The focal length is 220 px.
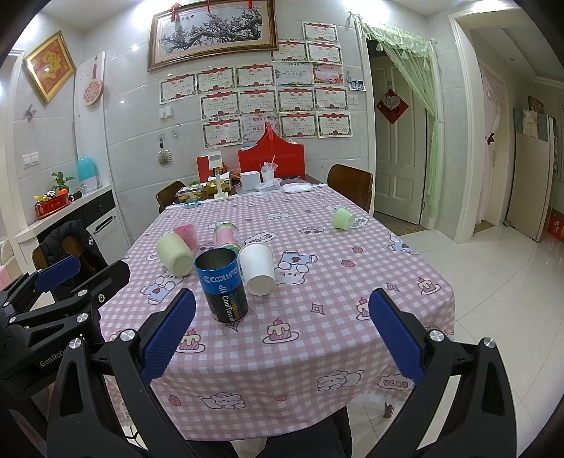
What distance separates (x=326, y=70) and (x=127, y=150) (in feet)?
5.32

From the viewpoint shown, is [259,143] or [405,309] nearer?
[405,309]

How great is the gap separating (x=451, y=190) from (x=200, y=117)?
239.2 centimetres

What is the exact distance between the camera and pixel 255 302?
1.235ft

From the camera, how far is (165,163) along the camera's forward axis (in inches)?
54.35

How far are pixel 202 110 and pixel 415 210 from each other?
93.17 inches

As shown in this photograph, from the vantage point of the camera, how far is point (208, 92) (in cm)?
124.1

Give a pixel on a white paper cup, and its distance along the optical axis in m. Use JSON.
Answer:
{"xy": [258, 267], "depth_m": 0.383}

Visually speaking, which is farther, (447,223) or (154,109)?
(447,223)

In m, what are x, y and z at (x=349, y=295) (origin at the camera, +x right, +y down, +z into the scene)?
(0.124, 0.120, 0.371)

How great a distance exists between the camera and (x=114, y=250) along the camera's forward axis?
1298 millimetres

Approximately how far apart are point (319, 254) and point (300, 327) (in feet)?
0.73

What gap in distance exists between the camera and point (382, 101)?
6.632 feet

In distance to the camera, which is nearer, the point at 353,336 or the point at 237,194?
the point at 353,336

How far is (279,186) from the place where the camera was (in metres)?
1.08

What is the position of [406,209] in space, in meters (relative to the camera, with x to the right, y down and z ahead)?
(1.482, -0.233, 2.274)

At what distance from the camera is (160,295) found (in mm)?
397

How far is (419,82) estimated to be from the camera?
53.87 inches
